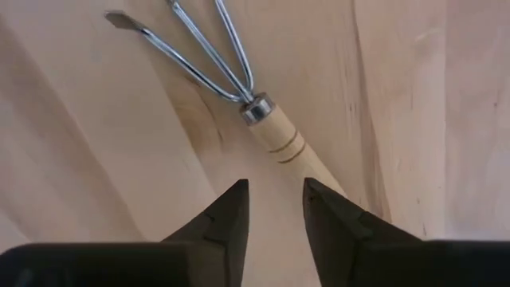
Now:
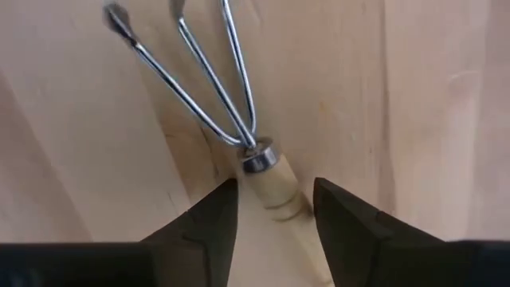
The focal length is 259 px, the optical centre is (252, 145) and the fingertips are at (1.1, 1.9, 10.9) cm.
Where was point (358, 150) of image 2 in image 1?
[339, 108]
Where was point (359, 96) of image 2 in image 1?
[336, 58]
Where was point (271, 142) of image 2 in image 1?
[265, 95]
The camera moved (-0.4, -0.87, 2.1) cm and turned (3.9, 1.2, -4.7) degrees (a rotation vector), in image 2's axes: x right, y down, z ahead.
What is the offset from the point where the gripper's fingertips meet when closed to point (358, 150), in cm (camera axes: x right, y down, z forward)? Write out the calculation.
In image 1: (339, 108)
Lens distortion: small
With the camera's turn undone = (339, 108) rotated by (-3.9, -1.2, 4.7) degrees = (334, 133)
Parallax in x = 334 - 358 = -24 px
Pixels from centre = 334 - 252 = 82 px
Depth = (focal length · move right - pixels from centre · move ahead) / parallax = (259 · (-0.4) - 82 · 2.1) / (-24) = (-103.6 - 172.2) / (-24) = -275.8 / (-24) = 11.5 cm
Right of the camera = (x - centre x) · depth / focal length = (358 - 252) · 11.5 / 259 = 4.7 cm
Down from the camera = (y - centre y) · depth / focal length = (150 - 145) · 11.5 / 259 = 0.2 cm
From the fingertips = (right, down, depth) - fingertips = (4.7, 0.2, 11.5) - (1.1, 1.9, 10.9) = (3.6, -1.7, 0.6) cm
Between the fingers? maybe
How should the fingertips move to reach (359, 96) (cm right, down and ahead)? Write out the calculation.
In image 1: (336, 58)
Lens distortion: small
With the camera's turn undone = (336, 58) rotated by (-3.9, -1.2, 4.7) degrees = (334, 84)
Parallax in x = 334 - 359 = -25 px
Pixels from centre = 334 - 252 = 82 px
Depth = (focal length · move right - pixels from centre · move ahead) / parallax = (259 · (-0.4) - 82 · 2.1) / (-25) = (-103.6 - 172.2) / (-25) = -275.8 / (-25) = 11.0 cm
Right of the camera = (x - centre x) · depth / focal length = (359 - 252) · 11.0 / 259 = 4.5 cm
Down from the camera = (y - centre y) · depth / focal length = (96 - 145) · 11.0 / 259 = -2.1 cm
From the fingertips = (right, down, depth) - fingertips = (4.5, -2.1, 11.0) - (1.1, 1.9, 10.9) = (3.4, -4.0, 0.1) cm
Between the fingers? no
